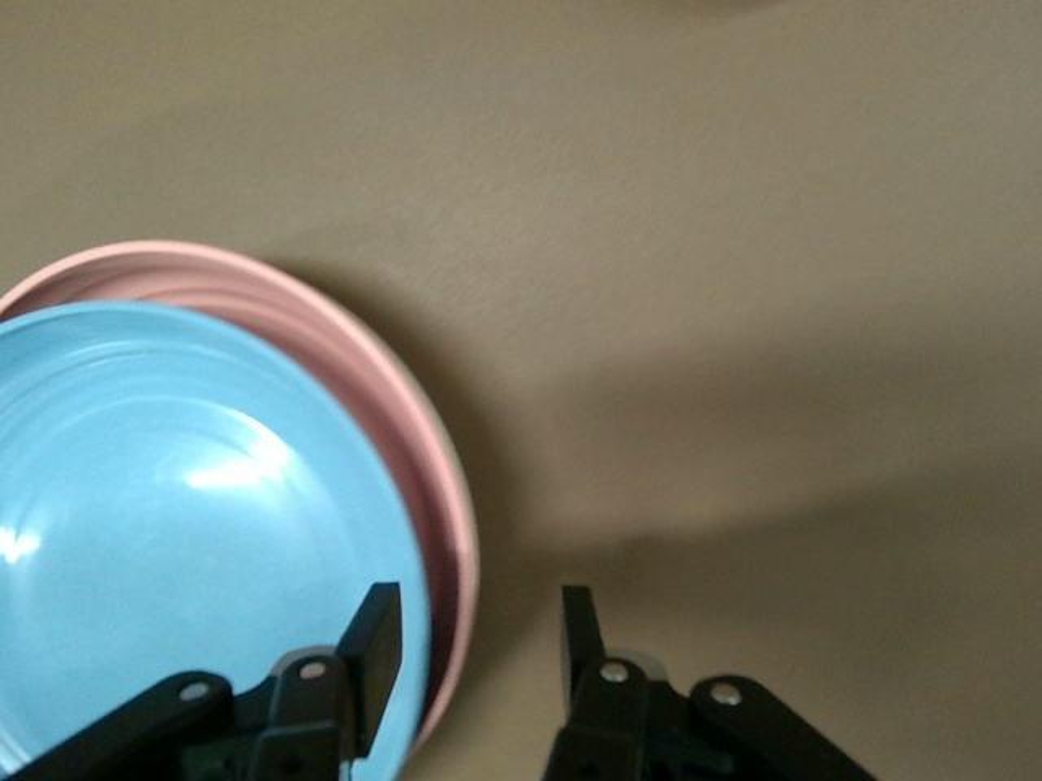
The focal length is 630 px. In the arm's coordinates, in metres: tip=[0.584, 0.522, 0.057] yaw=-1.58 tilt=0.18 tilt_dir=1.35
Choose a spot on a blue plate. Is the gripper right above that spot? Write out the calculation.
Blue plate: at (179, 521)
Spot straight below the gripper: (522, 549)
Gap right in the image ~ -0.119 m
Gap up in the image ~ 0.011 m
Image right, in the arm's axes = (cos(yaw), sin(yaw)) = (cos(-1.58), sin(-1.58)) = (-0.009, -1.000)
Image up, in the arm's axes = (-sin(yaw), cos(yaw)) = (1.000, -0.009)
Move = gap right * image right + gap up * image up = -0.119 * (-0.009, -1.000) + 0.011 * (1.000, -0.009) = (0.012, 0.119) m
Goal = tip + move = (0.584, 0.522) + (0.012, 0.119) = (0.596, 0.641) m
Distance to move = sqrt(0.012**2 + 0.119**2) = 0.120 m
Lined up (within 0.02 m)? 0.120 >= 0.02, so no
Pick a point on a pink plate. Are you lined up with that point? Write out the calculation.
Pink plate: at (375, 391)
Spot straight below the gripper: (522, 549)
Gap right in the image ~ -0.042 m
Gap up in the image ~ 0.058 m
Image right, in the arm's axes = (cos(yaw), sin(yaw)) = (cos(-1.58), sin(-1.58)) = (-0.009, -1.000)
Image up, in the arm's axes = (-sin(yaw), cos(yaw)) = (1.000, -0.009)
Move = gap right * image right + gap up * image up = -0.042 * (-0.009, -1.000) + 0.058 * (1.000, -0.009) = (0.058, 0.041) m
Goal = tip + move = (0.584, 0.522) + (0.058, 0.041) = (0.642, 0.563) m
Distance to move = sqrt(0.058**2 + 0.041**2) = 0.071 m
Lined up (within 0.02 m)? 0.071 >= 0.02, so no
